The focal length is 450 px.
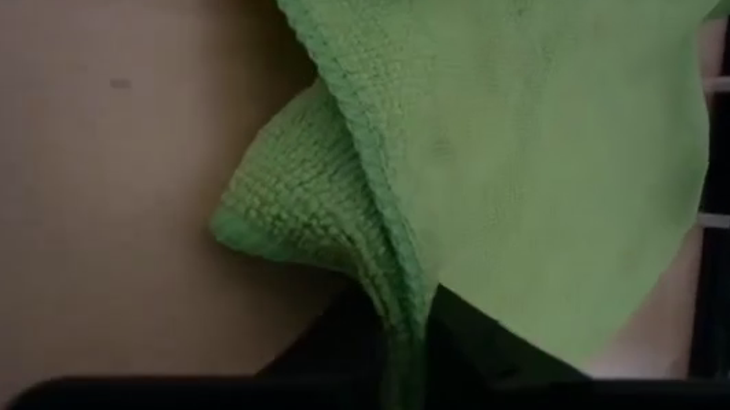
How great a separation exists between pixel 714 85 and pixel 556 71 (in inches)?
11.07

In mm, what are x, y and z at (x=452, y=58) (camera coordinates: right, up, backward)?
(24, 40, -122)

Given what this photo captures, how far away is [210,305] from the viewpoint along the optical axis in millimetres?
78

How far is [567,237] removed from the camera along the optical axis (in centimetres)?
18.2

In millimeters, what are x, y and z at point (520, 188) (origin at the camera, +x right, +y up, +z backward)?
(53, 6, -153)

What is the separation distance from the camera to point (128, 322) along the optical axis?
69 mm

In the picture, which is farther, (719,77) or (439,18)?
(719,77)

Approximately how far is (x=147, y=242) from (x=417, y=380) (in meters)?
0.054

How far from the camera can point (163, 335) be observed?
73 mm

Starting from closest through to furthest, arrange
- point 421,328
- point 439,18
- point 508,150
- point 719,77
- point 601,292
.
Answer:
point 421,328 → point 439,18 → point 508,150 → point 601,292 → point 719,77

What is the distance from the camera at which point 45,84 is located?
0.060 m

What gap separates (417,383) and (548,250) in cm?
10.8

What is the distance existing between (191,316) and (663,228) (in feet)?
0.908

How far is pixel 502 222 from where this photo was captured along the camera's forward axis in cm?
14.8

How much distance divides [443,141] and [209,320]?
77 millimetres

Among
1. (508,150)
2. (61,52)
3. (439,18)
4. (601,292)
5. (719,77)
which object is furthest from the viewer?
(719,77)

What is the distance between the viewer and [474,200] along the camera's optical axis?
0.444 ft

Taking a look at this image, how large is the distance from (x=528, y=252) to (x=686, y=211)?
0.190 m

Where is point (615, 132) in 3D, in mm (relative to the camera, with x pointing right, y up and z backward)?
(112, 32, -201)

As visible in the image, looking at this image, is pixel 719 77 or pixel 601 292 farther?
pixel 719 77

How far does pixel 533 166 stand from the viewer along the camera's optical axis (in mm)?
157

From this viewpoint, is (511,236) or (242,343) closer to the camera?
(242,343)

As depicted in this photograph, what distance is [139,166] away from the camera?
0.069 metres
